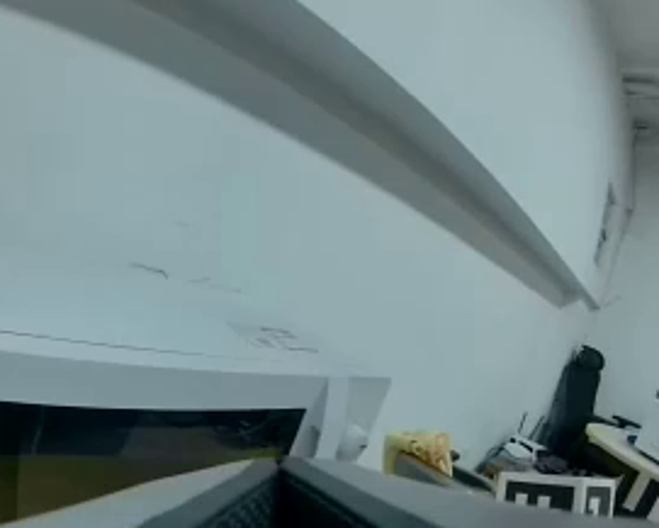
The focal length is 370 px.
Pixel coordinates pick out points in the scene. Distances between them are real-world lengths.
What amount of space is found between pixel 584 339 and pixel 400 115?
308.2cm

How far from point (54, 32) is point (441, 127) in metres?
0.816

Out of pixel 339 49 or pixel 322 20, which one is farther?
pixel 339 49

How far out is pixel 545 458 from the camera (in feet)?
7.055

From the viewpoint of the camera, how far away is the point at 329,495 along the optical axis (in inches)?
3.33

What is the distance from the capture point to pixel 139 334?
27.3cm

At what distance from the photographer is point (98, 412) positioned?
0.688 feet

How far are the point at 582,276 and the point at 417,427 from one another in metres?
1.495

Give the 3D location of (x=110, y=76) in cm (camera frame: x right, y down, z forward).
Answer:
(-35.3, -32.1, 50.8)

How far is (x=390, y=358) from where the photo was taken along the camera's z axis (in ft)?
3.792

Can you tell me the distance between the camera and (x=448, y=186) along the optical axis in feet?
3.893

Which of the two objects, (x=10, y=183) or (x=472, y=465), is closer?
(x=10, y=183)

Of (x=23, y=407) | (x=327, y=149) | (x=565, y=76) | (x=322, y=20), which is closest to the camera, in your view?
(x=23, y=407)

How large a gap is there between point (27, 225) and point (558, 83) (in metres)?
1.766

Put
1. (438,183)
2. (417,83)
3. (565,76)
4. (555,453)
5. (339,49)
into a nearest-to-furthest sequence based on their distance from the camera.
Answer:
(339,49)
(417,83)
(438,183)
(565,76)
(555,453)

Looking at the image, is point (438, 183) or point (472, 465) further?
point (472, 465)

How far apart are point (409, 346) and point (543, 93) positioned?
1029mm

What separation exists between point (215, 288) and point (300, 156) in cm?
34.2

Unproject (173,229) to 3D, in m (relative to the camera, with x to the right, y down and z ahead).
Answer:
(-0.284, -0.065, 0.632)

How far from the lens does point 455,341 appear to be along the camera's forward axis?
1429 millimetres

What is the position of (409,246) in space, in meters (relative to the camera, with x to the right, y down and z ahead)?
(0.241, -0.052, 1.108)

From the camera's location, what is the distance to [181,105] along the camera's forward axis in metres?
0.599

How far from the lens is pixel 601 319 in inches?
113.99
